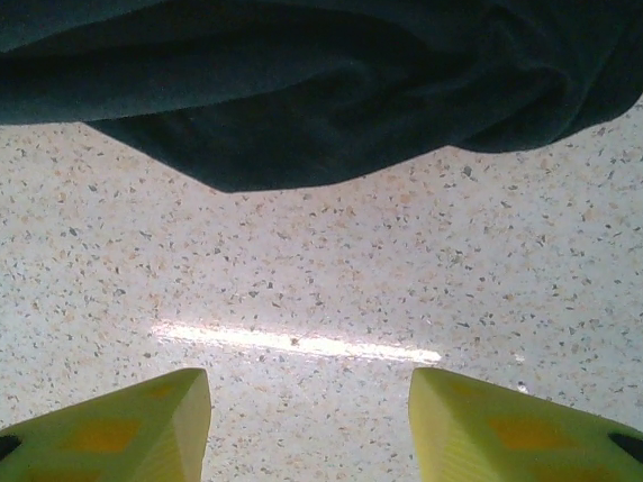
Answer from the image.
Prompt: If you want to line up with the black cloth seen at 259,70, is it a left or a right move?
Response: left

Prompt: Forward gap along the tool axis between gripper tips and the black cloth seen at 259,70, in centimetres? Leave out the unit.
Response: 9.6

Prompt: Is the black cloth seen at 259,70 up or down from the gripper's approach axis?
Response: up

